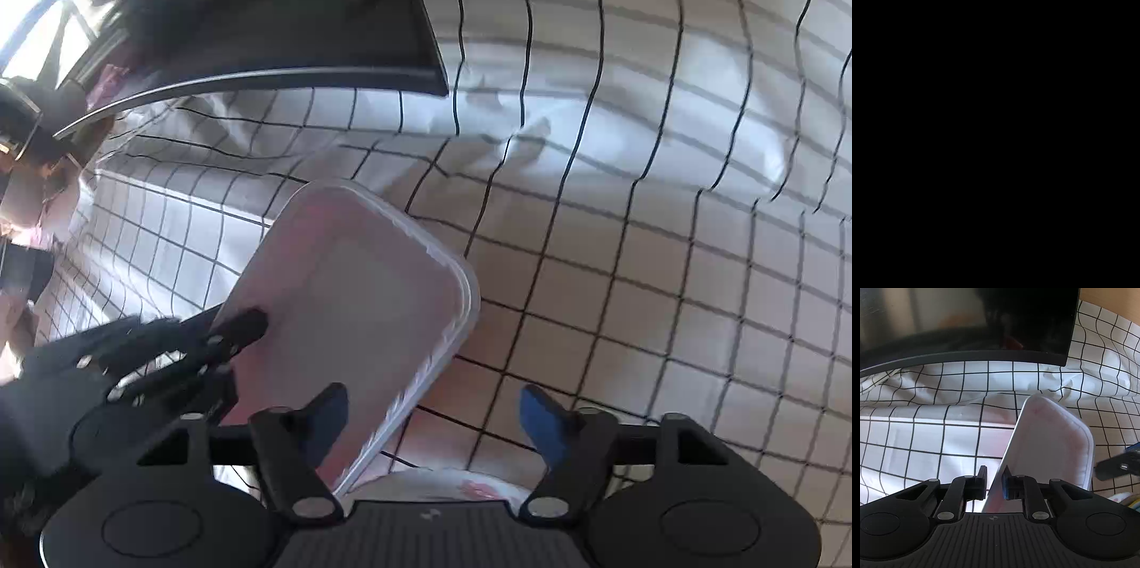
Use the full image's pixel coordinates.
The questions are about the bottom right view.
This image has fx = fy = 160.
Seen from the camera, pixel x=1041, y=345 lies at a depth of 20 centimetres.
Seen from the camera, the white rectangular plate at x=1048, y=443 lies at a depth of 16 centimetres.
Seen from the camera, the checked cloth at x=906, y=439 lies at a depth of 19 centimetres.
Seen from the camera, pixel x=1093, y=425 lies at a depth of 26 centimetres.
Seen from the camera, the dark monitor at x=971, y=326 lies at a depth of 18 centimetres.
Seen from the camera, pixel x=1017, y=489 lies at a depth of 9 centimetres.
